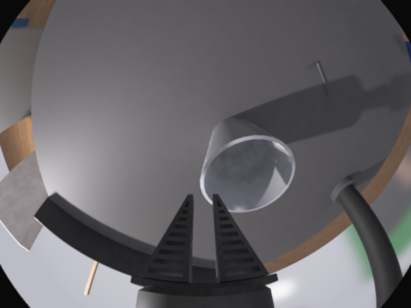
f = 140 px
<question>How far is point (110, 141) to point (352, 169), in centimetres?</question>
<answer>54.3 cm</answer>
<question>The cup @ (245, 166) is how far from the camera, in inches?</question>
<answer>7.5 in</answer>
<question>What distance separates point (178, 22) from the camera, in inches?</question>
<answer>4.8 in</answer>
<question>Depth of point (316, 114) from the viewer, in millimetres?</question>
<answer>177 mm</answer>
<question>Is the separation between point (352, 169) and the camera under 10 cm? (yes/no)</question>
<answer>no</answer>
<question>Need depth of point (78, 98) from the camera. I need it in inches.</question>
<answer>6.3 in</answer>
